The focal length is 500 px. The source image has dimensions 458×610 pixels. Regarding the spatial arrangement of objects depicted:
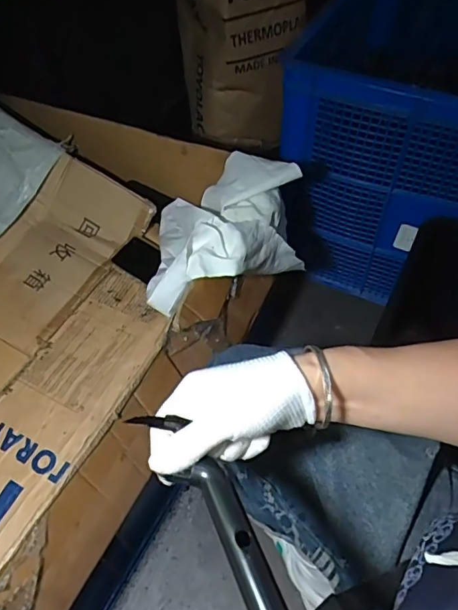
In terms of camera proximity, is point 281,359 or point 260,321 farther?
point 260,321

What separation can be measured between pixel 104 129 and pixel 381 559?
2.525 feet

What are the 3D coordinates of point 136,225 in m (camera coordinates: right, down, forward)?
(-0.163, -0.140, 0.886)

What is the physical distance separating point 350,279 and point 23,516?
766 millimetres

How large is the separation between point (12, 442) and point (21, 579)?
235mm

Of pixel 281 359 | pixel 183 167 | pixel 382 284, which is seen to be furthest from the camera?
pixel 382 284

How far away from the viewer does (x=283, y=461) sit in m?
0.499

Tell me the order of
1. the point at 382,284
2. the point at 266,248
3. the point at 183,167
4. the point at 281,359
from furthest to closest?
1. the point at 382,284
2. the point at 183,167
3. the point at 266,248
4. the point at 281,359

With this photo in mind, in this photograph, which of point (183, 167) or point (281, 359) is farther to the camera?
point (183, 167)

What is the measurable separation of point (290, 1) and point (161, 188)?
48.2 cm

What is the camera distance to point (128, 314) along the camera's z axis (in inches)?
32.71

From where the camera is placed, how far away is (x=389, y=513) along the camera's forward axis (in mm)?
481

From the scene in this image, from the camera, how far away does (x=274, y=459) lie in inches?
19.70

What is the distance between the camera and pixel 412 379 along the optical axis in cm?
36.5

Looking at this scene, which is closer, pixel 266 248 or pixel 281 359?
pixel 281 359

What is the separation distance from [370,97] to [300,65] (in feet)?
0.393

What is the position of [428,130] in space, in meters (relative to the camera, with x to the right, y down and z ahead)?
(0.305, -0.267, 0.767)

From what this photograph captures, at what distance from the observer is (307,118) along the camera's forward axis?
0.861 m

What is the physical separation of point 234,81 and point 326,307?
53.2 cm

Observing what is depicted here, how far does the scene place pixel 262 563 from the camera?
0.324m

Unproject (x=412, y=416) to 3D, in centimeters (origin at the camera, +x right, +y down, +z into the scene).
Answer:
(13.6, 8.2, 37.7)

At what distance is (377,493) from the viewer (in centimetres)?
48.6

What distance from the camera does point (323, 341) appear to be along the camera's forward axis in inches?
42.70
